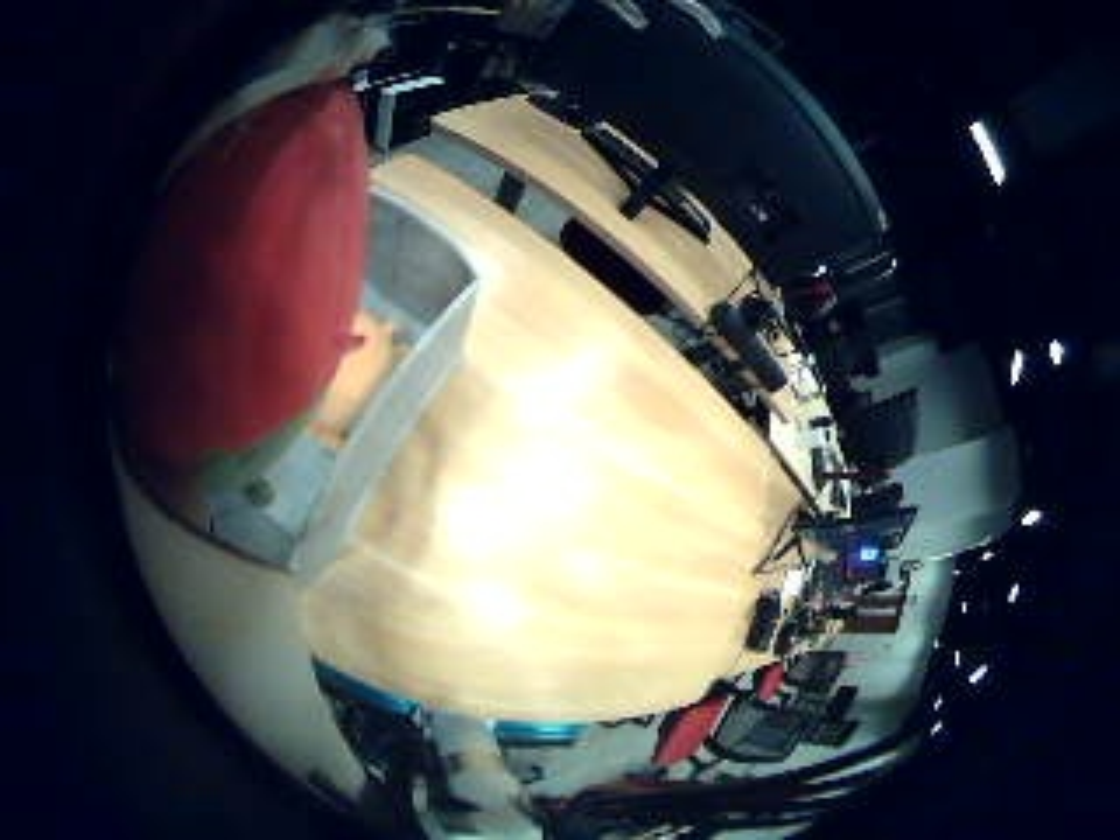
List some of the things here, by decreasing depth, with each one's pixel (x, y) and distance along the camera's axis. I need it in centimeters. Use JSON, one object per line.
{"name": "wooden desk", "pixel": [537, 148], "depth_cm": 43.9}
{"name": "wooden desk", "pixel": [579, 523], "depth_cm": 34.8}

